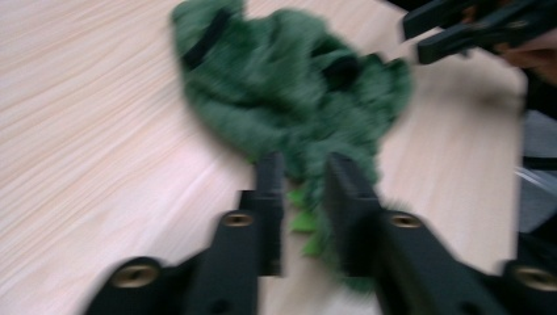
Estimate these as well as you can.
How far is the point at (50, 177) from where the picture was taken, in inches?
Around 7.1in.
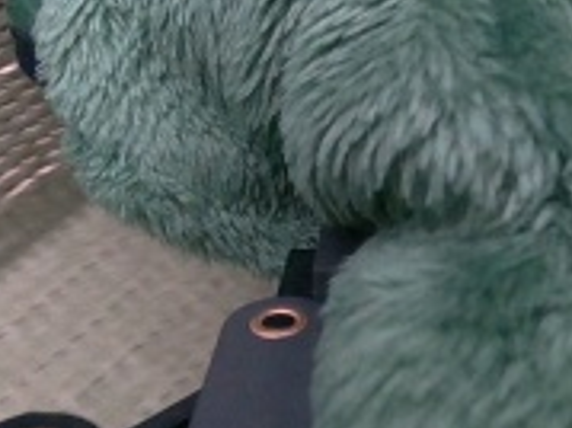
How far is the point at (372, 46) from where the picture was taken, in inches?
Around 3.0in.
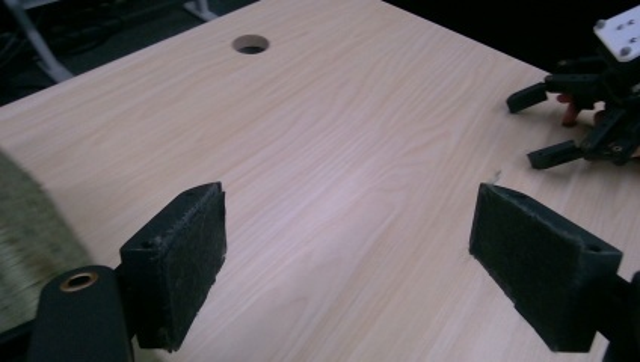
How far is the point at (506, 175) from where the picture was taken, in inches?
Around 13.0in.
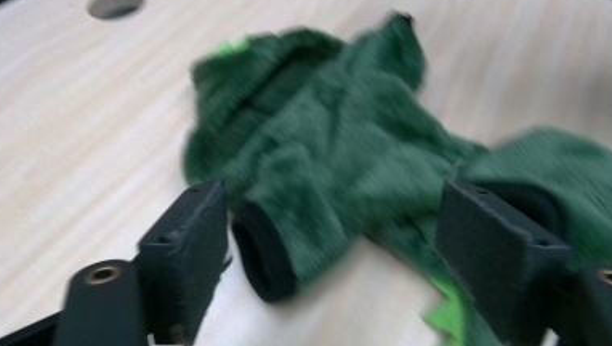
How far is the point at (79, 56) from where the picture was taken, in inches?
Around 10.9in.
